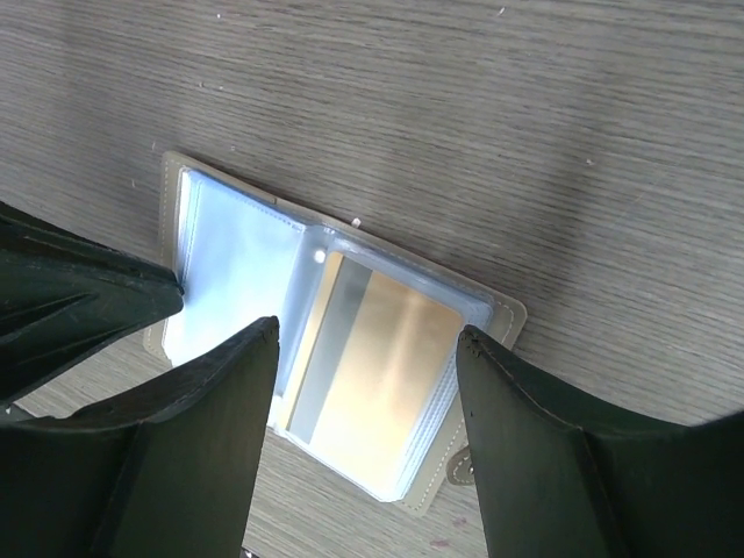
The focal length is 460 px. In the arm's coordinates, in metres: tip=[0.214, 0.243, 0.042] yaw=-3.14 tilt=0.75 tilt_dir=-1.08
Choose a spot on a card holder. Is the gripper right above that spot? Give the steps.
Card holder: at (373, 316)
Where the gripper would land: (390, 315)
Error right in the picture ≈ -0.006 m
Error up in the picture ≈ -0.001 m
Picture right, in the arm's axes = (cos(yaw), sin(yaw)) = (cos(-3.14), sin(-3.14)) = (-1.000, -0.002)
Picture up, in the arm's axes = (-sin(yaw), cos(yaw)) = (0.002, -1.000)
Move = error right · picture right + error up · picture up = -0.006 · (-1.000, -0.002) + (-0.001) · (0.002, -1.000) = (0.006, 0.001) m
New position = tip + move = (0.214, 0.243) + (0.006, 0.001) = (0.220, 0.244) m
Length of the move = √(0.006² + 0.001²) = 0.006 m
Lined up (within 0.02 m)? 0.006 < 0.02, so yes
